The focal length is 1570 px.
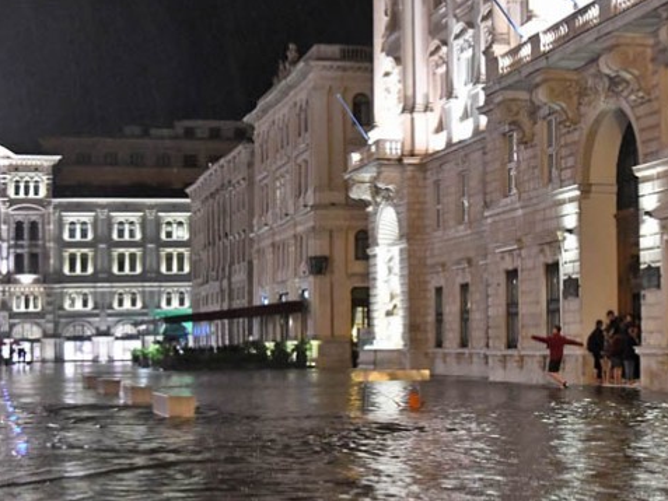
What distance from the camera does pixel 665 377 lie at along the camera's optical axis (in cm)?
3309

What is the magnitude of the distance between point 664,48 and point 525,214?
1059 centimetres

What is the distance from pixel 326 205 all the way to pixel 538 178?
124 feet

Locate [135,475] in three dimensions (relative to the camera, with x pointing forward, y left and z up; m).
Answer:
(14.79, 1.86, -2.11)

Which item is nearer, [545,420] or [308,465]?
[308,465]

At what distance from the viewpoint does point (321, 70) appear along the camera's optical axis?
79.1 metres

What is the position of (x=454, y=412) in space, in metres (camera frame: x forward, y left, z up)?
(25.54, -1.96, -2.64)

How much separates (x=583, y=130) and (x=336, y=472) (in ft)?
82.6

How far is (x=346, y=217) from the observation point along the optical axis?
261ft

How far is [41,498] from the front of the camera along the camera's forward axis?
1288 centimetres

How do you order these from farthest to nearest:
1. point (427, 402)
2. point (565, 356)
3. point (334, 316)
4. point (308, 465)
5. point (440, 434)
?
point (334, 316), point (565, 356), point (427, 402), point (440, 434), point (308, 465)

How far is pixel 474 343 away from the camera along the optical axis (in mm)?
49553

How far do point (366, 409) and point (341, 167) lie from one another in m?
53.5

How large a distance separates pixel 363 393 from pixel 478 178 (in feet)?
55.6

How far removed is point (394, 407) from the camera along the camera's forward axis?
27.2 meters

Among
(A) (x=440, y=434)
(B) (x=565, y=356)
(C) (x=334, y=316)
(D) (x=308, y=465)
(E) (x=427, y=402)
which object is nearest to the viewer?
(D) (x=308, y=465)

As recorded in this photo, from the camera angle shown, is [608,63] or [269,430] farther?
[608,63]

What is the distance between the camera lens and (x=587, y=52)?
1425 inches

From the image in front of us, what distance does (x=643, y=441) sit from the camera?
17543 mm

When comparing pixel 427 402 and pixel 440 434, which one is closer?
pixel 440 434

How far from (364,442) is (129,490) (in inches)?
217

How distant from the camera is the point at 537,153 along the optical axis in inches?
1663

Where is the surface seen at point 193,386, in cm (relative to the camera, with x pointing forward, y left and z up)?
(4384, 389, -380)
